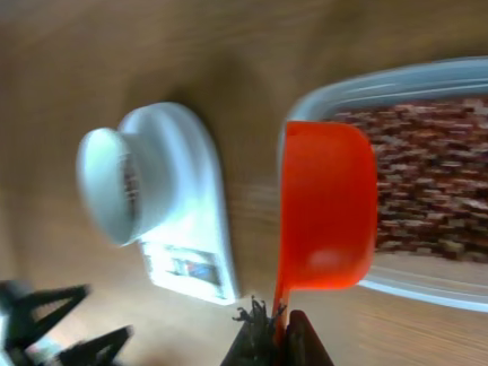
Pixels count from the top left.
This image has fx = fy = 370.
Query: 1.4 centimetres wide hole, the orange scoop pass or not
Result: no
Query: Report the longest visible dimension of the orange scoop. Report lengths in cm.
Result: 4.8
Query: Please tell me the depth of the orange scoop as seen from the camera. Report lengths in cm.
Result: 10.1
